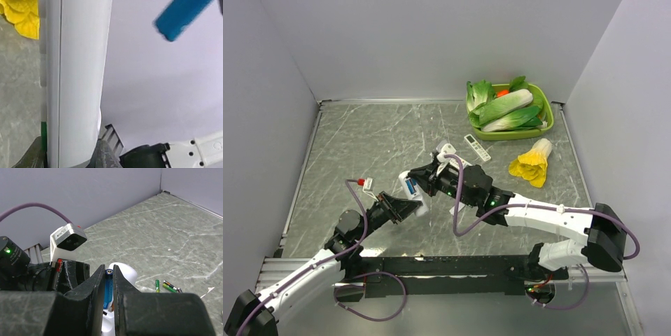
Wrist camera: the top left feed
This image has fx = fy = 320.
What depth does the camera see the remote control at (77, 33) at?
84 mm

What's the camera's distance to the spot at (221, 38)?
760 mm

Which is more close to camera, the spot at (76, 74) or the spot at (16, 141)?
the spot at (76, 74)

